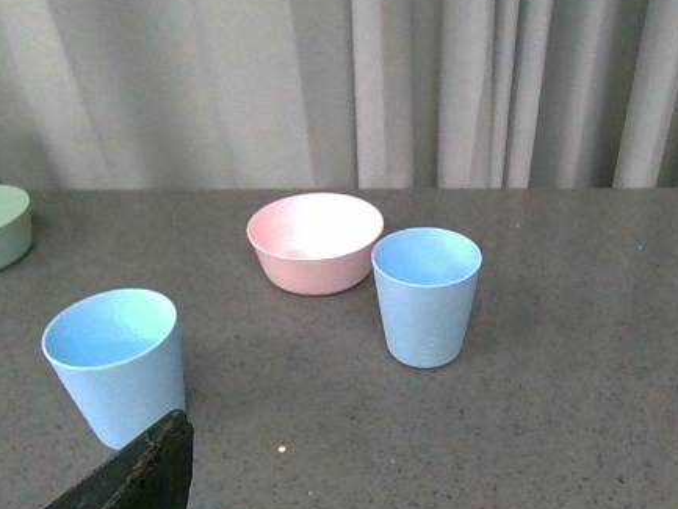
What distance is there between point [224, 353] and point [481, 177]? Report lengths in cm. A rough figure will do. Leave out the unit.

37

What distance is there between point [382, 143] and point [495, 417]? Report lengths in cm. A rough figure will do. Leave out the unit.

37

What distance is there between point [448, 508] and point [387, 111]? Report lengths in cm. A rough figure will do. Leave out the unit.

43

